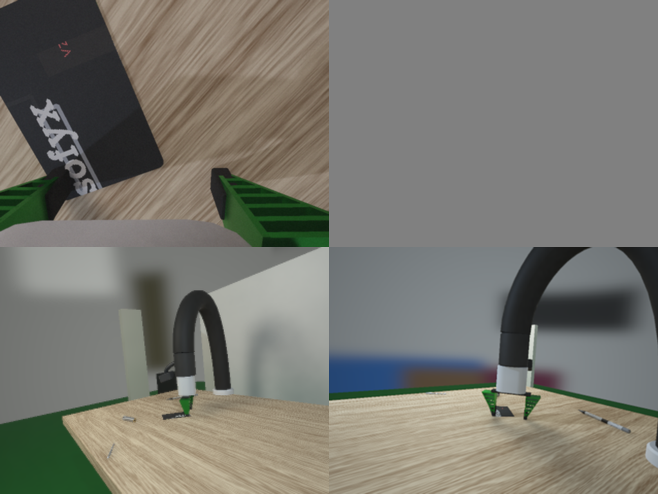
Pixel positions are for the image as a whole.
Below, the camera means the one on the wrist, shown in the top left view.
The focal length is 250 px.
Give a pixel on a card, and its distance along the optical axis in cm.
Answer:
(72, 94), 10.7 cm

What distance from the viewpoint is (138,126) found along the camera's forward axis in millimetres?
112

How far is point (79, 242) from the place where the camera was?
0.152 ft

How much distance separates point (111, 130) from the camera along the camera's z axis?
112mm

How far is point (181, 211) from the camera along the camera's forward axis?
12.6 cm

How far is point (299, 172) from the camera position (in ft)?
0.393

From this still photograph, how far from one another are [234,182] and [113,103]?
0.061 metres

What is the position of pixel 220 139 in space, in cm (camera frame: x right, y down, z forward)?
(2.6, 0.7, 11.5)

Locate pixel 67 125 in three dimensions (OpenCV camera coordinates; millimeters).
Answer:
(-43, 1, 111)

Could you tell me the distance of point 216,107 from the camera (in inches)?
4.34

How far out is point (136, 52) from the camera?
103 millimetres

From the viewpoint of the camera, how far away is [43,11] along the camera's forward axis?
9.8 cm

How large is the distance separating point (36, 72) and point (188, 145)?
0.237ft

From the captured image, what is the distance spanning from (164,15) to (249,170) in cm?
7.9
